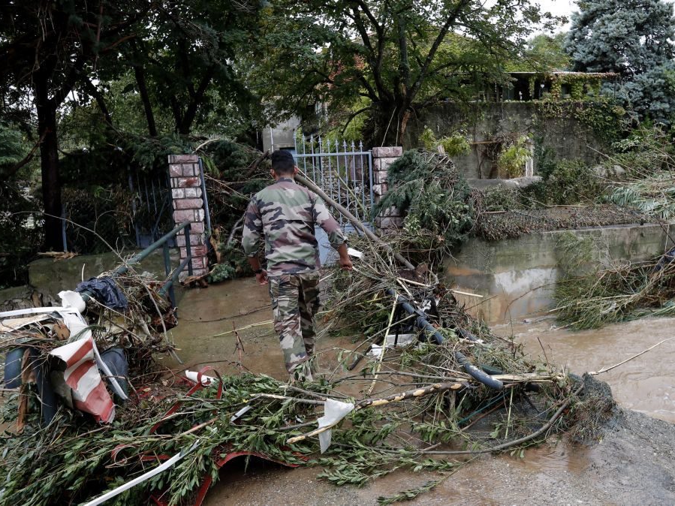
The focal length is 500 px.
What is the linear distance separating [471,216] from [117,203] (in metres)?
5.14

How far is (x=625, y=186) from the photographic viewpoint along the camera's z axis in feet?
27.7

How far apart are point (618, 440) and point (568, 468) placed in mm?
408

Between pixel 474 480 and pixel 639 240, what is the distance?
6195 mm

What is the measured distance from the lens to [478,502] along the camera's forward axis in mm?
2322

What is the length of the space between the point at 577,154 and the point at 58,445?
51.3ft

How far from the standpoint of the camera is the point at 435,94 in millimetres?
10784

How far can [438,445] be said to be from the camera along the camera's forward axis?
110 inches

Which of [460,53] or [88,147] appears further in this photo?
[460,53]

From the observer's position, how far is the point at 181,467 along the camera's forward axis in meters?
2.25

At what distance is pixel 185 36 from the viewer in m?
7.59

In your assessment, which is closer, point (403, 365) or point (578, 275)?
point (403, 365)

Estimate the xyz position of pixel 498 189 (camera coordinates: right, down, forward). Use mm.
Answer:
(2877, -1137, 9079)

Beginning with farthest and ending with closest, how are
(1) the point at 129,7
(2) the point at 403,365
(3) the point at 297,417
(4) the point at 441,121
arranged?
(4) the point at 441,121
(1) the point at 129,7
(2) the point at 403,365
(3) the point at 297,417

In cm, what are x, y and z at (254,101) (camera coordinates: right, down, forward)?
(-159, -289, 953)

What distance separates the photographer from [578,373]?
526 centimetres

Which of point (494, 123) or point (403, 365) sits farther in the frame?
point (494, 123)

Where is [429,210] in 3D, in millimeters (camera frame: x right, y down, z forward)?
(1105, -513, 6097)

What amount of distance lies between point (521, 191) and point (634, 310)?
14.8 feet

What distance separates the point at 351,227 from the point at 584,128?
35.3 ft

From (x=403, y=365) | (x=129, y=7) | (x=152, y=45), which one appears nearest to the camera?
(x=403, y=365)

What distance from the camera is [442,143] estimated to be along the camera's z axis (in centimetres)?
1306

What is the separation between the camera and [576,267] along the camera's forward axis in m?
7.05
